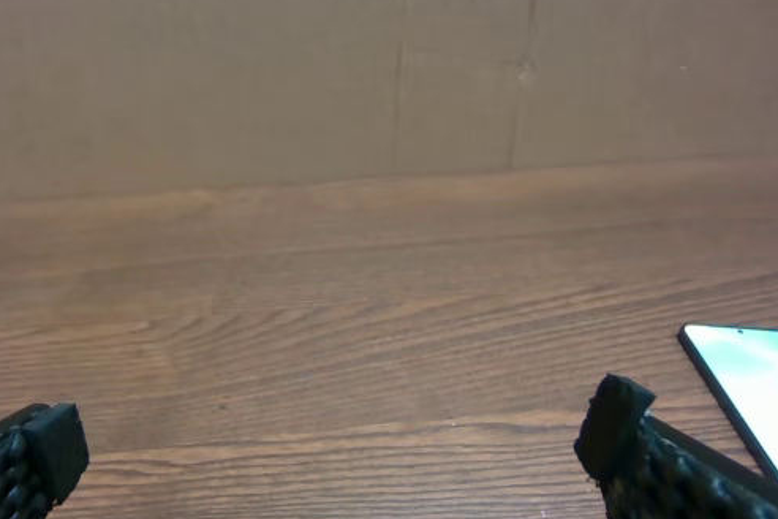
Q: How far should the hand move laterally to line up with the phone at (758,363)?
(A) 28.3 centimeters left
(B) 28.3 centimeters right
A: (B)
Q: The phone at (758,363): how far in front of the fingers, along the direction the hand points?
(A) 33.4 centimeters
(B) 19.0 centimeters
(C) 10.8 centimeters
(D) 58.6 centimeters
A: (B)
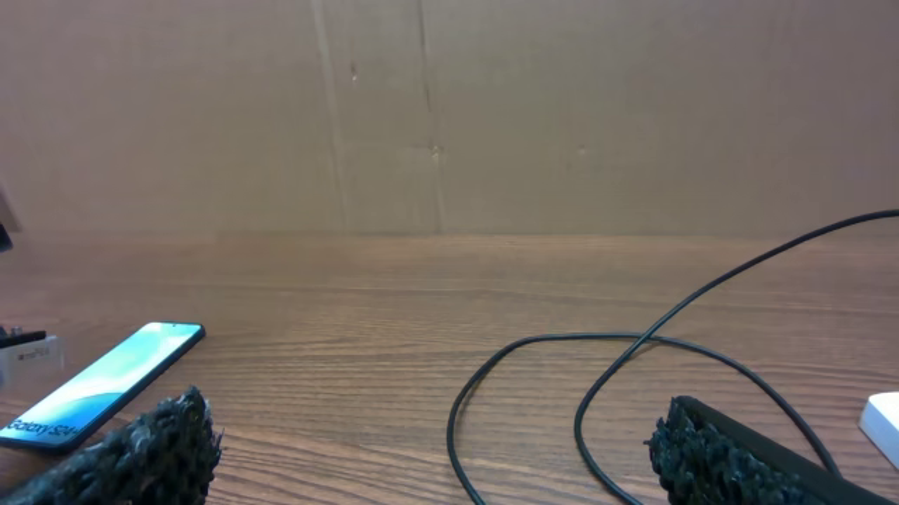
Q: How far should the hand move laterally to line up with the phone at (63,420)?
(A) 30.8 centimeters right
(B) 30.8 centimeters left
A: (B)
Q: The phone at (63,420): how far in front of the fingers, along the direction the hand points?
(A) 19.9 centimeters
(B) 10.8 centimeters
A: (A)
